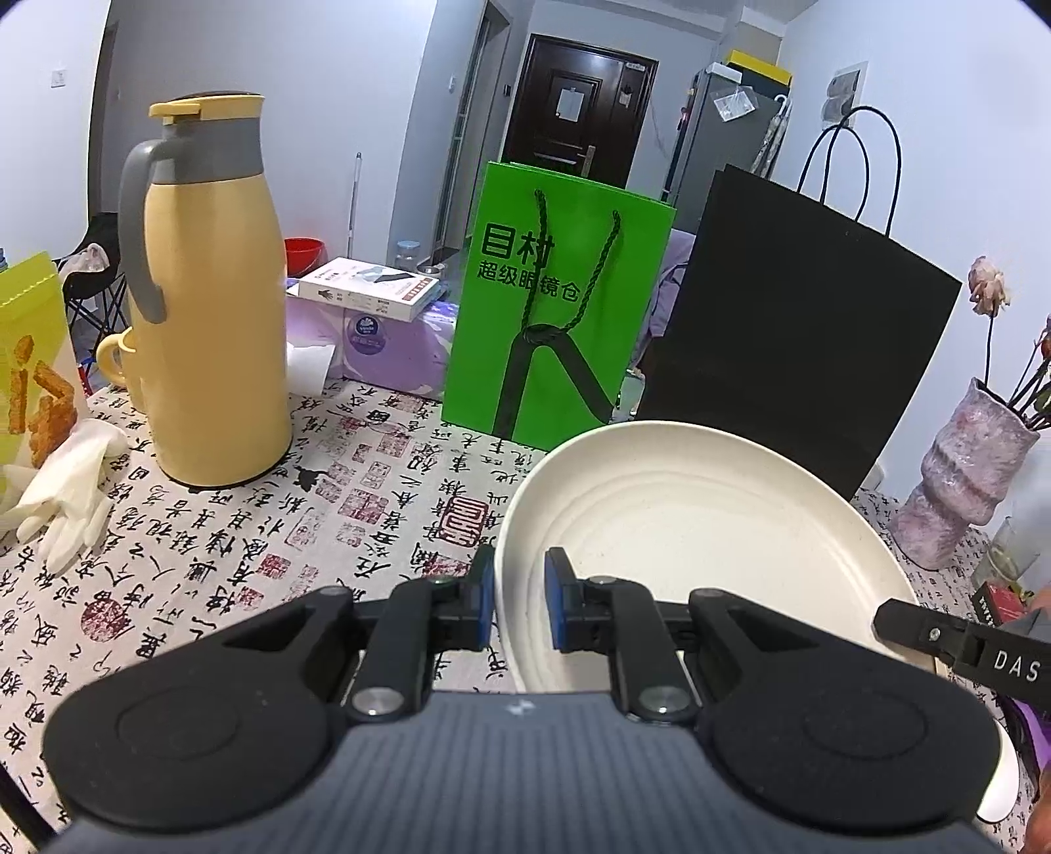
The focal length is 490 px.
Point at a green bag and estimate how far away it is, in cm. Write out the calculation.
Location: (559, 308)
Opposite edges: (462, 291), (639, 332)
Span in the image = √((639 − 462)² + (332 − 291)²) = 182 px
Actual span ≈ 17.6 cm
Depth = focal length × actual span / span in the image = 490 × 17.6 / 182 = 47.4 cm
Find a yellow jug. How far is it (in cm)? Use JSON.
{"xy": [209, 315], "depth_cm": 29.7}
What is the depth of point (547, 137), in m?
4.149
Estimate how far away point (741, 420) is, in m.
0.460
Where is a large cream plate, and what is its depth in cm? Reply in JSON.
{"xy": [695, 531], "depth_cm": 21.0}
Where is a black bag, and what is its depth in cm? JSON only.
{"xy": [789, 329], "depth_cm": 40.5}
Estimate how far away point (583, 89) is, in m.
3.836
